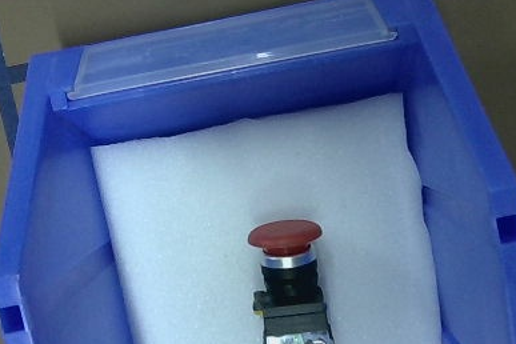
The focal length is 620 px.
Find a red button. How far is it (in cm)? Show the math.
Pixel: (282, 239)
Edge pixels: (248, 238), (318, 238)
Size in pixels = 318 - 248 = 70 px
Physical size: about 3.5 cm
Depth = focal length * physical size / size in pixels = 620 * 3.5 / 70 = 31.0 cm
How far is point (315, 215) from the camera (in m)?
0.335
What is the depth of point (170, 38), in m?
0.305
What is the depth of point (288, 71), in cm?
29.3
